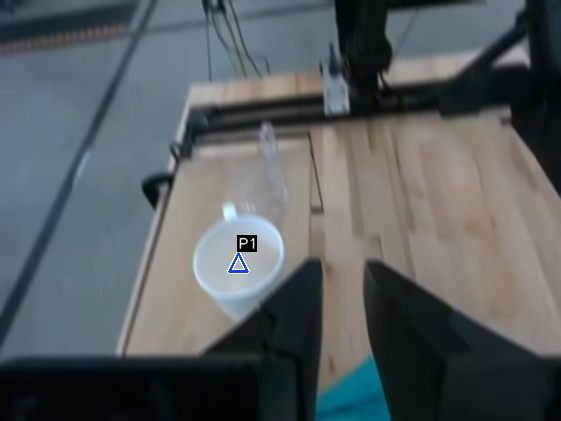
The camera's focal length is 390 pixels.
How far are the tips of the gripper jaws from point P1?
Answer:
Around 32.4 centimetres.
